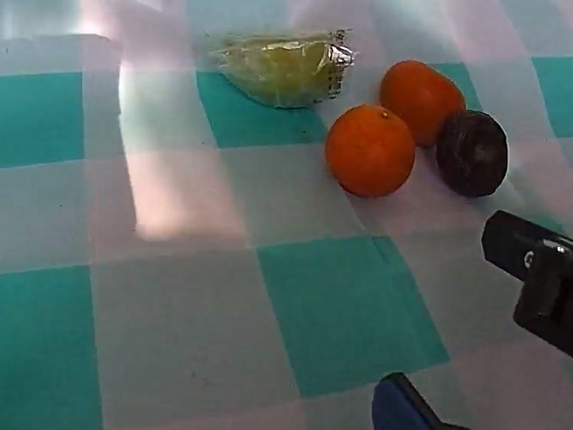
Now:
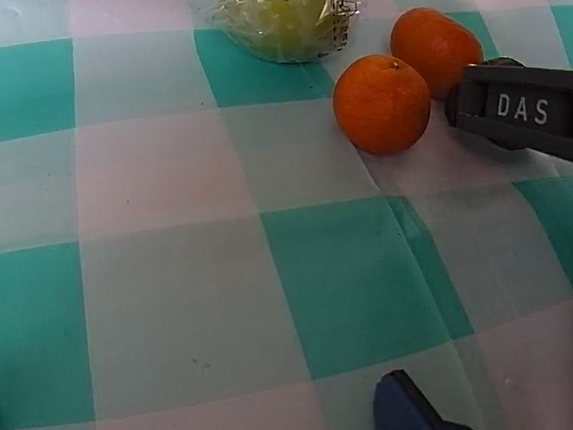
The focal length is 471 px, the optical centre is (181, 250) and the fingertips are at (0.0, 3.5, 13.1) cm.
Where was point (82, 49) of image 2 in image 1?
[92, 83]
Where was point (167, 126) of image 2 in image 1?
[170, 161]
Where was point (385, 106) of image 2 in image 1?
[373, 153]
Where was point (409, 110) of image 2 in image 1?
[395, 158]
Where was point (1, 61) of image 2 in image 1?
[14, 88]
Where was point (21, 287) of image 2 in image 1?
[32, 304]
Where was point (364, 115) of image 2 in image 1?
[354, 161]
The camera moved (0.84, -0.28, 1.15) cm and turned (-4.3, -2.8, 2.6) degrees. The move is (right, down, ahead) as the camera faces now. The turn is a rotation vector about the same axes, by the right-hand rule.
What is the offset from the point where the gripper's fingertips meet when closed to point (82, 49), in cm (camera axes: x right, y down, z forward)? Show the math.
Match in image 1: (92, 83)
Lens distortion: too large to triangulate
Depth ≈ 19.5 cm
Right of the camera ≈ -4.5 cm
Down from the camera ≈ -9.0 cm
From the fingertips = (right, down, depth) - fingertips = (-4.5, -9.0, 19.5) - (0.0, 3.5, 13.1) = (-4.5, -12.5, 6.4) cm
Between the fingers? no
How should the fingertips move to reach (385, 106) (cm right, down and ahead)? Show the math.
Match in image 1: (373, 153)
Lens distortion: too large to triangulate
Depth ≈ 14.6 cm
Right of the camera ≈ 7.0 cm
Down from the camera ≈ -5.0 cm
From the fingertips = (right, down, depth) - fingertips = (7.0, -5.0, 14.6) - (0.0, 3.5, 13.1) = (7.0, -8.5, 1.5) cm
Between the fingers? no
